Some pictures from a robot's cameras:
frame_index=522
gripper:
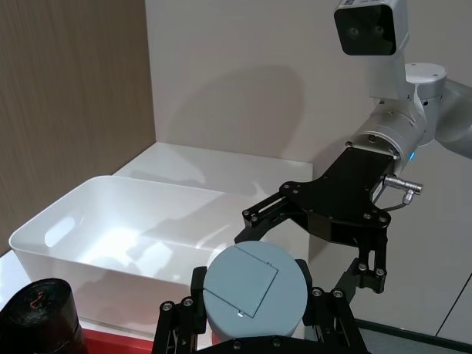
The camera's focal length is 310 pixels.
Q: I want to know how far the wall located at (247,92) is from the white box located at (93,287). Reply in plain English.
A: ~629 millimetres
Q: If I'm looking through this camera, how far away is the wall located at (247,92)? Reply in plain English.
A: 832 millimetres or so.
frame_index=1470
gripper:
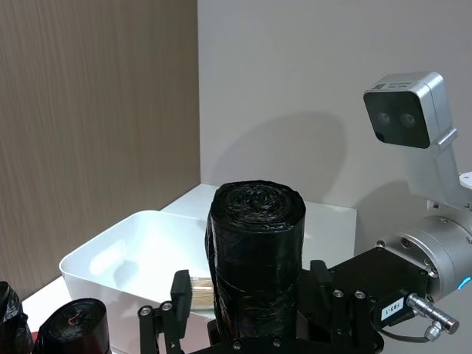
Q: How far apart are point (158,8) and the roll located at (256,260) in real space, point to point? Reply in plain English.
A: Best guess: 733 millimetres.
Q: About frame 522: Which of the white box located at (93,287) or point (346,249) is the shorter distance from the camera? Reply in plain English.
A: I'd say the white box located at (93,287).
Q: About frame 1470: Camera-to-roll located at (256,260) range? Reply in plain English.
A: 135 millimetres, roughly.
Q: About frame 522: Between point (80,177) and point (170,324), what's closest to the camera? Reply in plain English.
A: Point (170,324) is closer to the camera.
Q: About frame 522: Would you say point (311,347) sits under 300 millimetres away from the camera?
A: yes
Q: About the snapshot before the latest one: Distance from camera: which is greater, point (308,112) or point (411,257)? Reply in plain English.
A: Point (411,257) is the farther one.
